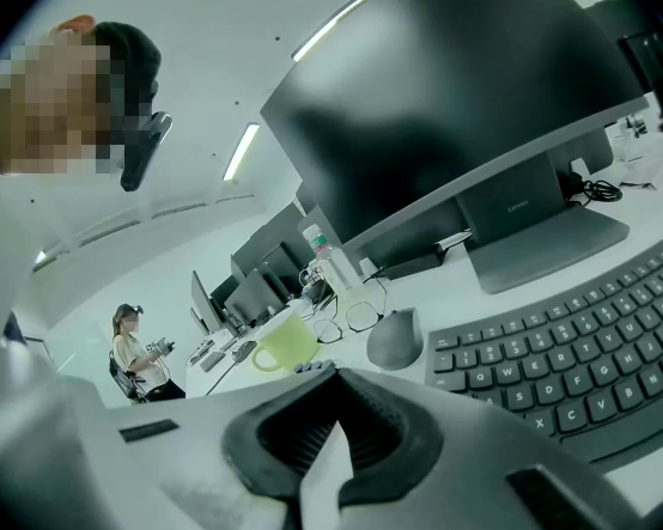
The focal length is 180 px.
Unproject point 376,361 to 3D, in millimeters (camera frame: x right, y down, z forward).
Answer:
(48, 106, 177)

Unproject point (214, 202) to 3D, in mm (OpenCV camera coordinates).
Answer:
(-2650, -1430, 3658)

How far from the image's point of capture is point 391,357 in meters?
0.169

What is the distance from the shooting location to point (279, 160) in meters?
3.659

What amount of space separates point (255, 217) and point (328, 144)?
177.18 inches

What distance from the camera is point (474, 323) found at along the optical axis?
5.12 inches

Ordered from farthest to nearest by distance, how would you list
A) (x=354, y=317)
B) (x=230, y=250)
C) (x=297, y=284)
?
(x=230, y=250), (x=297, y=284), (x=354, y=317)

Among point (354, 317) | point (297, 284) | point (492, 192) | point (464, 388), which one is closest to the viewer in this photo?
point (464, 388)

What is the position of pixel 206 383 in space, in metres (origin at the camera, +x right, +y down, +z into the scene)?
(-0.506, 0.461, 0.558)

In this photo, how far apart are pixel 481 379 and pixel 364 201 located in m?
0.240

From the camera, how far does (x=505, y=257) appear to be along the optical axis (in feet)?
0.602

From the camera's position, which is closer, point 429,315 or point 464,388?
point 464,388

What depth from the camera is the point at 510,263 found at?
0.554 ft

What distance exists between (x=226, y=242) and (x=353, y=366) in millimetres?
3972

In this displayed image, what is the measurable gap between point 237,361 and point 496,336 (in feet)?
2.199

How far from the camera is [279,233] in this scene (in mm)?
980

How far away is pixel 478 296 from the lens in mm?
177

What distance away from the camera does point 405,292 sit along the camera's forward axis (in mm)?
308

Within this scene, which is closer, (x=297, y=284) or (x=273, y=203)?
(x=297, y=284)

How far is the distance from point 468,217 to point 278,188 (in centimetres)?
440.0

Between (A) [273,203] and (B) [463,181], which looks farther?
(A) [273,203]

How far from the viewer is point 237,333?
40.38 inches

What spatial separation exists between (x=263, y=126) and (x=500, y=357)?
3.892 m
